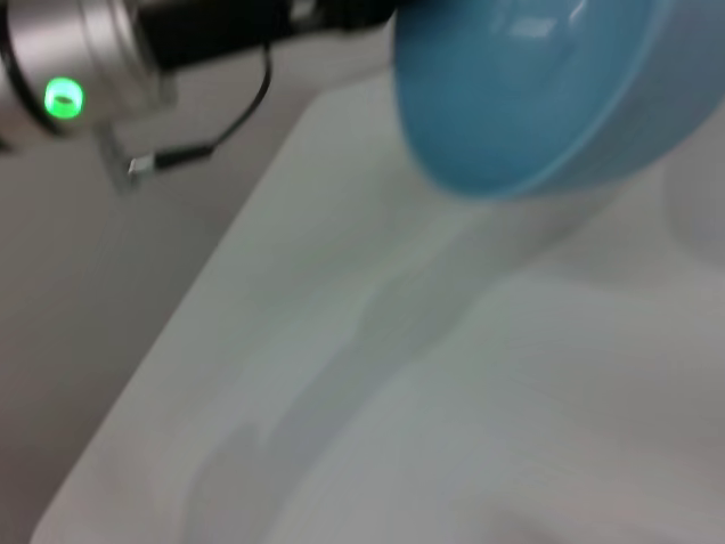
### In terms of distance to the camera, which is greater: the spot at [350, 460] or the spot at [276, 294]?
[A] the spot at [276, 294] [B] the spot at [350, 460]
A

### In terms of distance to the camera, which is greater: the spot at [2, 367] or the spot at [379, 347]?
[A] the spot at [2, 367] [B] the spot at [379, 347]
A

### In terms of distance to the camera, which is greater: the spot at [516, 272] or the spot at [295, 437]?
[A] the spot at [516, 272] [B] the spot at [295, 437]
B

